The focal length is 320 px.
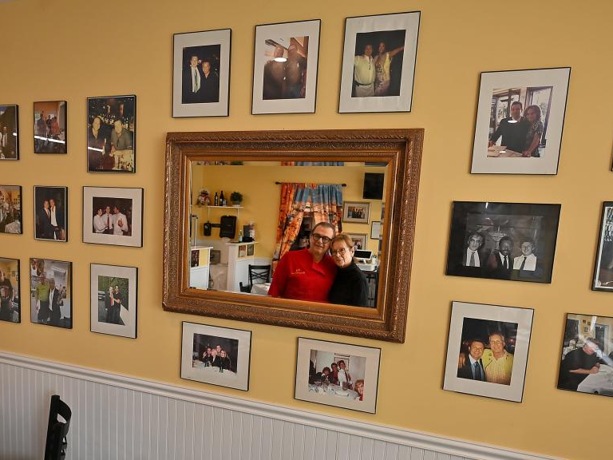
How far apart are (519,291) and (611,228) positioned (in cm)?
36

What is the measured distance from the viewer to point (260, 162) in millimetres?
1379

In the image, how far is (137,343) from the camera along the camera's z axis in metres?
1.64

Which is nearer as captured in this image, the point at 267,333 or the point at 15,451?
the point at 267,333

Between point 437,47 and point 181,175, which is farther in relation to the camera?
point 181,175

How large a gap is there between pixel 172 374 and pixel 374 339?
1.03m

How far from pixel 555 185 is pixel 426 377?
0.87 m

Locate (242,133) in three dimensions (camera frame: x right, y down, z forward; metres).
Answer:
(-0.27, -0.41, 1.37)

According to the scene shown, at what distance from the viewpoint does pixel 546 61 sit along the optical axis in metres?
1.05

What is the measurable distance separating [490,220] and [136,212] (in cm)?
155

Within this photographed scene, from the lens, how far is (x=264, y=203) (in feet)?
4.50

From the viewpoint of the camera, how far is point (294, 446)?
1.43 m

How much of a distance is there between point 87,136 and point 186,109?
57 cm

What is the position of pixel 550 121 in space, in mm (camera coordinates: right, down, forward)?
(852, -377, 1057)

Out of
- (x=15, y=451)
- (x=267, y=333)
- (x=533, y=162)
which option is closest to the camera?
(x=533, y=162)

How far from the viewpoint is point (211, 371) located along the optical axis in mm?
1532

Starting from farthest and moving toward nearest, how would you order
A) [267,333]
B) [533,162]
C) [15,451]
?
[15,451], [267,333], [533,162]

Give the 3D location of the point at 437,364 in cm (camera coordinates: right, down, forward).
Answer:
(53, 54, 124)

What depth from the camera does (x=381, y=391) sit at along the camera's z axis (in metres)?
1.31

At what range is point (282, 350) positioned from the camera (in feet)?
4.67

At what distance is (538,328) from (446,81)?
978 mm

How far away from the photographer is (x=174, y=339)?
158 centimetres

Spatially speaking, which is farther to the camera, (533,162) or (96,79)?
(96,79)
